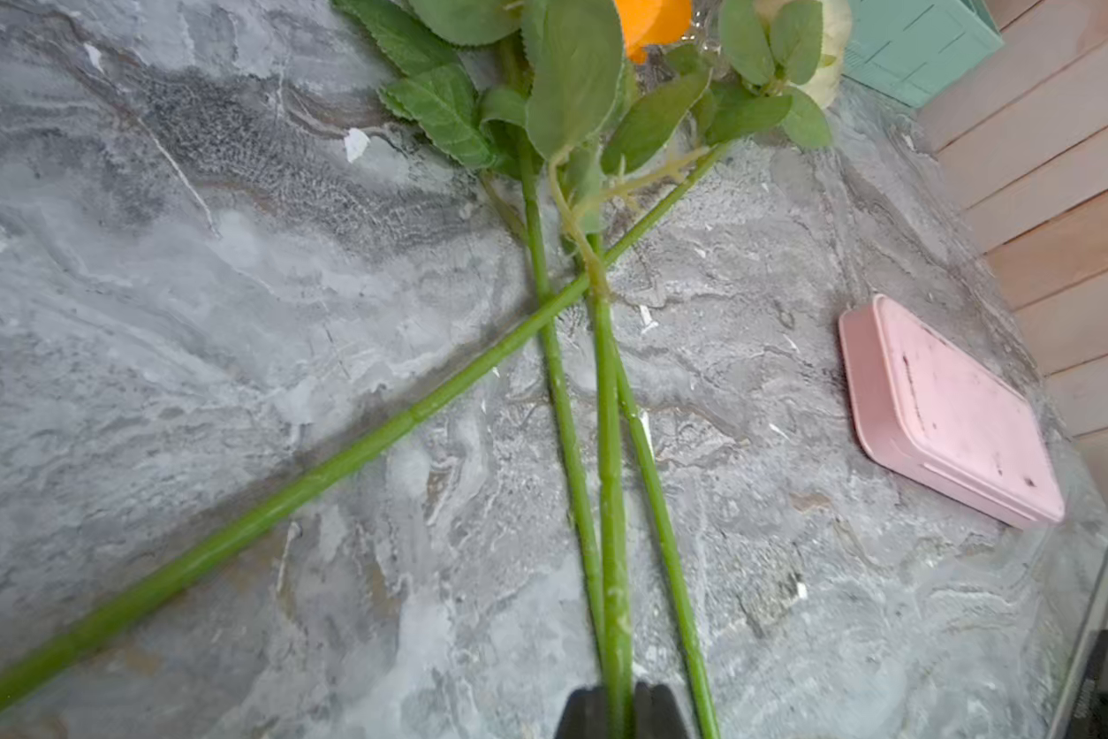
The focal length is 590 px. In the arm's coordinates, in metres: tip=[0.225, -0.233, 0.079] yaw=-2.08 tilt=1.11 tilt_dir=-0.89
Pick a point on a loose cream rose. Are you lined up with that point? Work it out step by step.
Loose cream rose: pixel (829, 37)
Where the gripper would land if lowered vertically: (620, 706)
Offset right in the picture ≈ 0.174 m
Offset up in the picture ≈ 0.342 m
Picture right, in the arm's axes = (cos(yaw), sin(yaw)) = (cos(-2.08), sin(-2.08)) = (-0.487, -0.873)
Picture up, in the arm's axes = (-sin(yaw), cos(yaw)) = (0.873, -0.487)
Move = offset right * picture right + offset up * picture up = 0.174 * (-0.487, -0.873) + 0.342 * (0.873, -0.487) = (0.214, -0.318) m
Goal = tip + move = (0.225, -0.233) + (0.214, -0.318) = (0.439, -0.551) m
Distance to move = sqrt(0.214^2 + (-0.318)^2) = 0.383 m
Lined up (within 0.02 m)? 0.383 >= 0.02, so no
